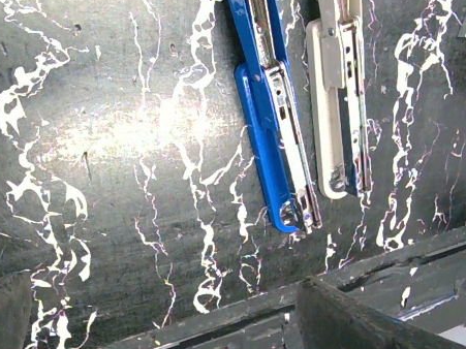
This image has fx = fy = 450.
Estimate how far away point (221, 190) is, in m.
0.361
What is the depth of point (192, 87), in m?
0.317
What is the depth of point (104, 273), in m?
0.352
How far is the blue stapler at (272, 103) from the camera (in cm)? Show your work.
Physical span ≈ 3.7 cm
Edges: (243, 110), (293, 99)
Span in pixels = √((293 − 243)² + (110 − 99)²) = 51 px
Distance = focal length × physical span / span in pixels = 450 × 3.7 / 51 = 32.6 cm
